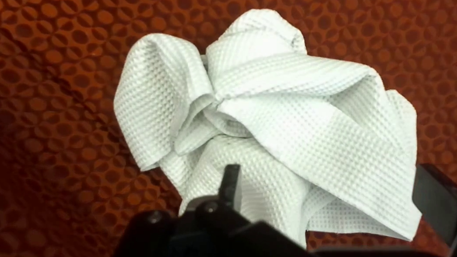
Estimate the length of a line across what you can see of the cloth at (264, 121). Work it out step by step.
Actual size ≈ 26.7 cm
Edge pixels: (120, 82), (415, 162)
Size in pixels = sqrt((415 - 120)^2 + (162 - 82)^2) = 306 px
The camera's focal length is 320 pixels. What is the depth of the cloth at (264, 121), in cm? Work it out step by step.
Depth = focal length * actual size / size in pixels = 320 * 26.7 / 306 = 27.9 cm
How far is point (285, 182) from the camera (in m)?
0.273
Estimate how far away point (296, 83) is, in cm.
25.8
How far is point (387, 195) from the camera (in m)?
0.274
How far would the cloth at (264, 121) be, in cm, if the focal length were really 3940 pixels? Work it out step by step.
Depth = focal length * actual size / size in pixels = 3940 * 26.7 / 306 = 343.8 cm
